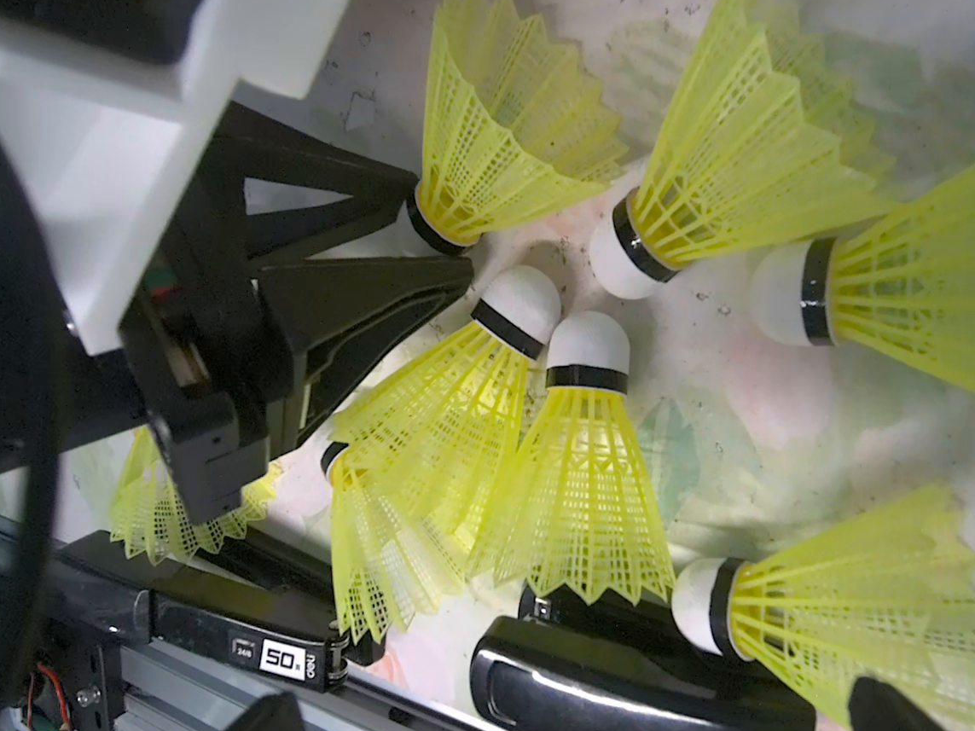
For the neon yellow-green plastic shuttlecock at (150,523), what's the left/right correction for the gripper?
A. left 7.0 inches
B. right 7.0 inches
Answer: A.
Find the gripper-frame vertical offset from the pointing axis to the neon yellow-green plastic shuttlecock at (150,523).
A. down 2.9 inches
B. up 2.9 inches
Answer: A.
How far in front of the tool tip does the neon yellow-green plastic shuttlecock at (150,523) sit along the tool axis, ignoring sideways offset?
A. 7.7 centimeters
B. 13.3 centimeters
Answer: B.
